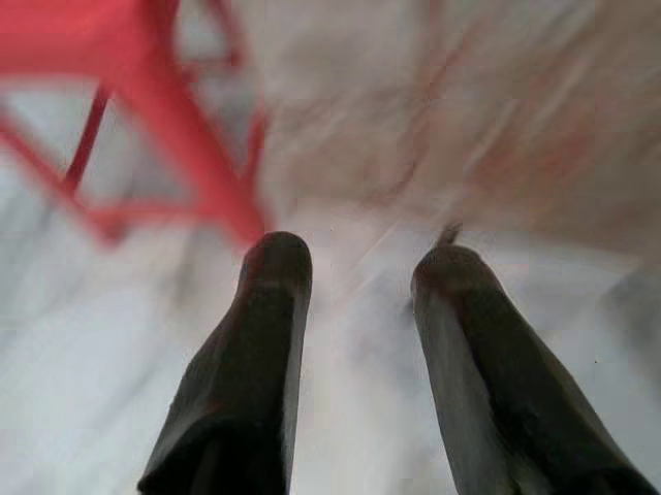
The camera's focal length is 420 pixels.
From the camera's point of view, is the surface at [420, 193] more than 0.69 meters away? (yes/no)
No
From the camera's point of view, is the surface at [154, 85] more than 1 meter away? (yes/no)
No
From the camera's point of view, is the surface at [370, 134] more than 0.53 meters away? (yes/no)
No
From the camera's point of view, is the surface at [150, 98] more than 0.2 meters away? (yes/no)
Yes
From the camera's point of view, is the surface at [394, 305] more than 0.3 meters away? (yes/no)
Yes
